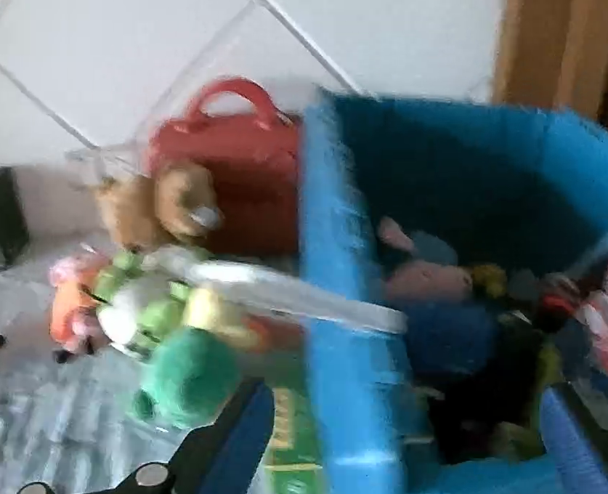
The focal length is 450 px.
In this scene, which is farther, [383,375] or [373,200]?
[373,200]

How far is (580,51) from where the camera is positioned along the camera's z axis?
0.629 meters

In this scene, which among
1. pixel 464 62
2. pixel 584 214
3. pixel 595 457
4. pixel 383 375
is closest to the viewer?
pixel 595 457

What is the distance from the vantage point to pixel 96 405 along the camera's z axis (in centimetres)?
49.9

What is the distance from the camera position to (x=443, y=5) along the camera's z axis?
2.322 ft

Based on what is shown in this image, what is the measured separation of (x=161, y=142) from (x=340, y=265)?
521mm

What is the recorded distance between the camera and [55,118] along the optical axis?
751mm

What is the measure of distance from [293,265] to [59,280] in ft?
1.240

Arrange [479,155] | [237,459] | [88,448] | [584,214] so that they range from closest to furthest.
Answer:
1. [237,459]
2. [88,448]
3. [584,214]
4. [479,155]

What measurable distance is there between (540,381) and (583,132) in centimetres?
43.8

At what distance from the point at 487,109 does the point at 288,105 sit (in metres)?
0.360

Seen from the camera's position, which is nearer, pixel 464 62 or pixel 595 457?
pixel 595 457

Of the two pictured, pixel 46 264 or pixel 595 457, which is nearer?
pixel 595 457

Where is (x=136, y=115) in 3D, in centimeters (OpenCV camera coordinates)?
(-32.0, -24.2, 77.3)

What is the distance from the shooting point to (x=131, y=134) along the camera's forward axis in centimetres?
79.0

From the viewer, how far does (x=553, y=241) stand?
0.599 m

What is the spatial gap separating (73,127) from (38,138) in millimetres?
86

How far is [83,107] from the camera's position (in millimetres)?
750

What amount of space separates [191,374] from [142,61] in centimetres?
57.2

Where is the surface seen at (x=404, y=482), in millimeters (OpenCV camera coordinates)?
(31, 79, 133)

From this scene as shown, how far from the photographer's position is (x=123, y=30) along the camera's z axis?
69.0cm

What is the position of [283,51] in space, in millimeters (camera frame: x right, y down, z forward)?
(-48, -342, 743)

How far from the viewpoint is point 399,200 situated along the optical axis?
0.664 m
